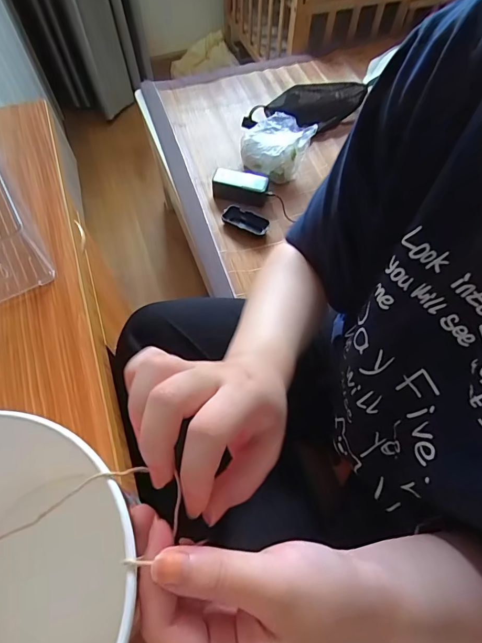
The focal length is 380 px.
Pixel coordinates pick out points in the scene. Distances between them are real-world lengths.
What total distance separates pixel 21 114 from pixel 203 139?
0.538 meters

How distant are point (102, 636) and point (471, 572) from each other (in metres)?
0.277

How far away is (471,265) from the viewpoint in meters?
0.269

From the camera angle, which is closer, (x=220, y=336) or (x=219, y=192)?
(x=220, y=336)

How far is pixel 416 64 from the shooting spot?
10.47 inches

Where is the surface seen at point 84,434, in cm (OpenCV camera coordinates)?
(-13.7, 9.9, 33.1)

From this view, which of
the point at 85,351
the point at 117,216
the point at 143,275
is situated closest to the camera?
the point at 85,351

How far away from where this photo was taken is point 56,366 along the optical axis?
0.361 meters

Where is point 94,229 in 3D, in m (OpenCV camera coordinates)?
(-0.512, -0.323, 1.326)

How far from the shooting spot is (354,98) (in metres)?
1.006

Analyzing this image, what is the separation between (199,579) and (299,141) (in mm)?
901

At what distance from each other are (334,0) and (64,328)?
123.6 centimetres

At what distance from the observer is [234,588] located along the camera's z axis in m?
0.169

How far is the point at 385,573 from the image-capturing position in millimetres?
217

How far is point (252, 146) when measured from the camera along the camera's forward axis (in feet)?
2.946

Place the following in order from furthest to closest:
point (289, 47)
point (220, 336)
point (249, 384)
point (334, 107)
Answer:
1. point (289, 47)
2. point (334, 107)
3. point (220, 336)
4. point (249, 384)

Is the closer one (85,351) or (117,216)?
(85,351)

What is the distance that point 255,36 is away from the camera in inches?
54.26

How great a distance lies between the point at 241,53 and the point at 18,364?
175.9cm

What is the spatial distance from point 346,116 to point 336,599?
109.7cm

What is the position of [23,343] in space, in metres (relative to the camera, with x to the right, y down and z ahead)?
(-0.214, 0.022, 0.372)

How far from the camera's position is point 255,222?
2.868 ft

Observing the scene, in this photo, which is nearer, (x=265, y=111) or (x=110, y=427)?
(x=110, y=427)
